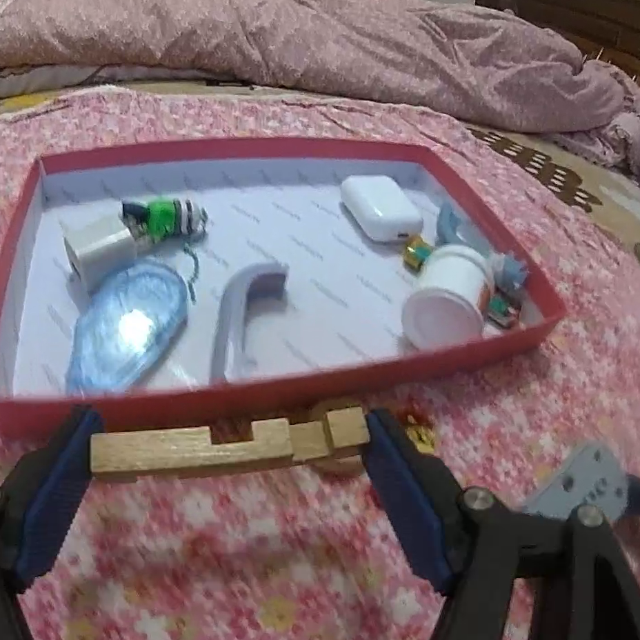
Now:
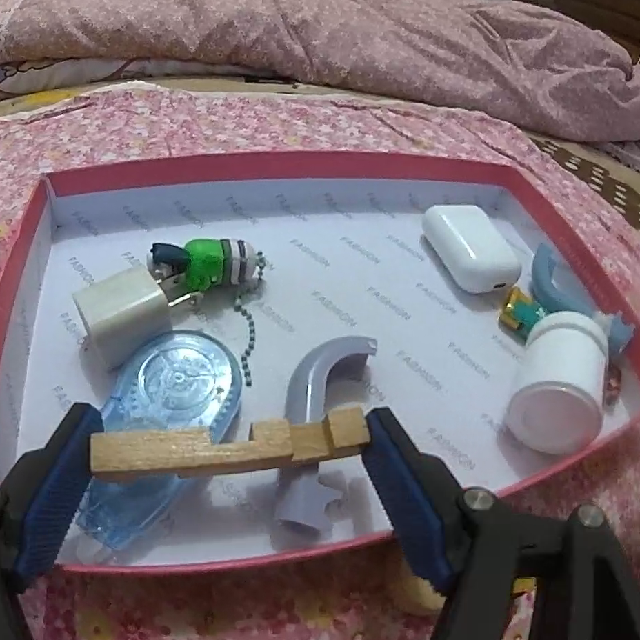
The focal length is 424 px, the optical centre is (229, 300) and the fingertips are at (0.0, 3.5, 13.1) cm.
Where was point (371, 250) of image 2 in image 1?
[295, 211]
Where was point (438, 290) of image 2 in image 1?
[349, 239]
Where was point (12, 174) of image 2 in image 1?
[2, 164]
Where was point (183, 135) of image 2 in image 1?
[148, 130]
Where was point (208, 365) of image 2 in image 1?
[162, 285]
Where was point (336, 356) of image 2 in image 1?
[255, 274]
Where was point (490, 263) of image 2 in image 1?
[393, 217]
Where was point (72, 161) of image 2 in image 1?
[55, 151]
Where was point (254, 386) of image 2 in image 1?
[197, 303]
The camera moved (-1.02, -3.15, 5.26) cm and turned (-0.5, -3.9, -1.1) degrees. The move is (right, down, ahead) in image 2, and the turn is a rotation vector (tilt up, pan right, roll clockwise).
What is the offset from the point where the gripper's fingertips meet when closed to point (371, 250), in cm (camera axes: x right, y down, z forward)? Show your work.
In image 1: (295, 211)
Lens distortion: too large to triangulate
Depth by eye: about 20.0 cm
Right of the camera: about 7.0 cm
Down from the camera: about -2.5 cm
Offset = (right, down, depth) - fingertips = (7.0, -2.5, 20.0) - (0.0, 3.5, 13.1) = (7.0, -6.0, 6.9) cm
Between the fingers? no
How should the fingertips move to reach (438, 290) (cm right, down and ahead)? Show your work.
In image 1: (349, 239)
Lens distortion: too large to triangulate
Depth by eye: about 18.3 cm
Right of the camera: about 9.8 cm
Down from the camera: about -0.5 cm
Offset = (right, down, depth) - fingertips = (9.8, -0.5, 18.3) - (0.0, 3.5, 13.1) = (9.8, -4.0, 5.2) cm
Between the fingers? no
